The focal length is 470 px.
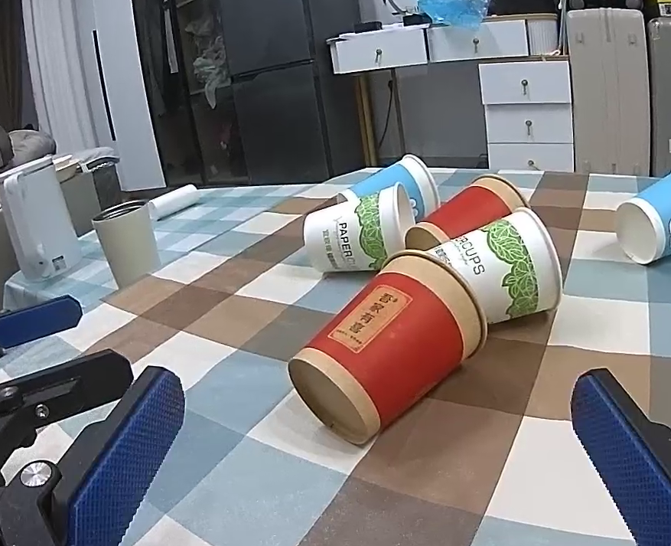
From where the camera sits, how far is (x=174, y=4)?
7.373 ft

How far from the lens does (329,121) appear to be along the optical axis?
205.3 centimetres

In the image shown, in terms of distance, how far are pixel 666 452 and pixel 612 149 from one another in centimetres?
177.9

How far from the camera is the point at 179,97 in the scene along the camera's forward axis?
253.2 cm

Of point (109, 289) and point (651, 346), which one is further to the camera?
point (109, 289)

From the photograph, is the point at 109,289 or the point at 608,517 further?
the point at 109,289

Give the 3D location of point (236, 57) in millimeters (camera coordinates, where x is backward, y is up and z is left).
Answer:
(-2092, 1045, 506)

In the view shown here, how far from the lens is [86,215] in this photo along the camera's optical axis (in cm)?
114.9

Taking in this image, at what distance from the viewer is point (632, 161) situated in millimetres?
1456

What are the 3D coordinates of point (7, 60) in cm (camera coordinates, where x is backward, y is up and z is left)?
(-339.3, 197.2, 326.9)

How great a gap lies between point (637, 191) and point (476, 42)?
136.0 centimetres

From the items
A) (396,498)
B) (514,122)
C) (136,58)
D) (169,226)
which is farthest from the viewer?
(136,58)

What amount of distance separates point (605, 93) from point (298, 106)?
131.7cm

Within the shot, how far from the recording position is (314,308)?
36.1 cm

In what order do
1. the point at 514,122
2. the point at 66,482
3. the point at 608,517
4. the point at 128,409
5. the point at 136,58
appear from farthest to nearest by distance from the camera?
1. the point at 136,58
2. the point at 514,122
3. the point at 608,517
4. the point at 128,409
5. the point at 66,482

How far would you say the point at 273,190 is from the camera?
109.1cm

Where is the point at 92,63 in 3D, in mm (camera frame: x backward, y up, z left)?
(-2724, 1418, 1737)

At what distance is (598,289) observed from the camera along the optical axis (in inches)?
11.98

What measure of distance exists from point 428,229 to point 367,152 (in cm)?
202.8

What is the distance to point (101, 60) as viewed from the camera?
264.4cm

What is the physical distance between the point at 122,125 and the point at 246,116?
1.176 metres

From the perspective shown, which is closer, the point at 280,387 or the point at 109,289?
the point at 280,387

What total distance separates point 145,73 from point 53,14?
1.005m
